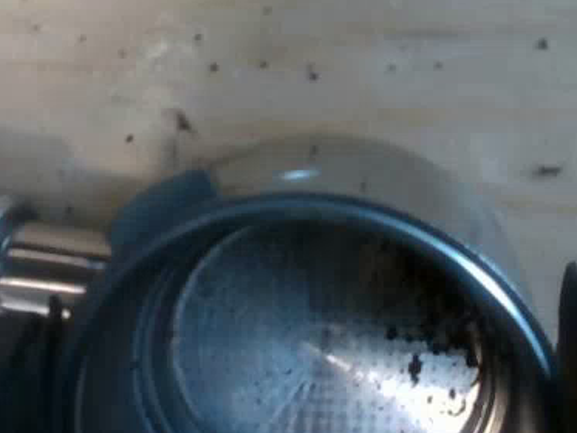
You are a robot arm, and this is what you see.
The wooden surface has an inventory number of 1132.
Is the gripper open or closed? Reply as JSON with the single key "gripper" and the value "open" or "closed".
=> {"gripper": "open"}
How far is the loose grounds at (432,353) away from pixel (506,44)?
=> 1.7 inches
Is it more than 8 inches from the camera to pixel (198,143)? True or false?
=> false
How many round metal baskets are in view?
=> There is one round metal basket in view.
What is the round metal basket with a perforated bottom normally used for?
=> It is normally used for holding ground coffee while espresso is brewed.
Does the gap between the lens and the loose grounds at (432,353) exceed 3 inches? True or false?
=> true
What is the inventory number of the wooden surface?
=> The inventory number of the wooden surface is 1132.
